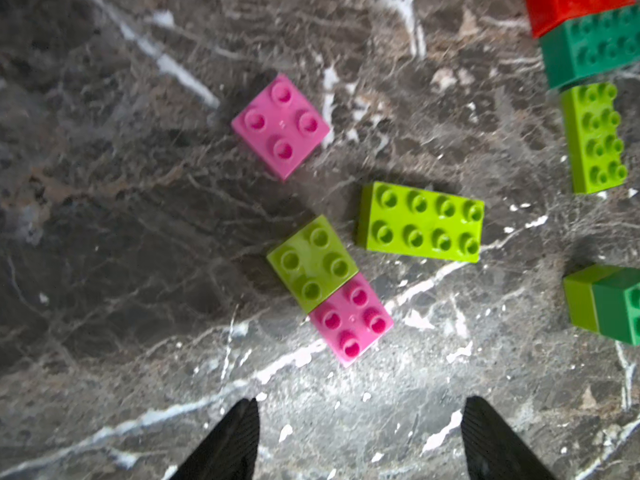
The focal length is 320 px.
Numbering the items starting from the image's right edge, which gets number 1, the lime green lego brick at pixel column 592, row 120 or the green toy block at pixel column 415, row 222?
Answer: The lime green lego brick.
Suppose the camera faces due south. Is the green toy block at pixel column 415, row 222 on the west or east side of the lime green lego brick at pixel column 592, row 120?
Answer: East.
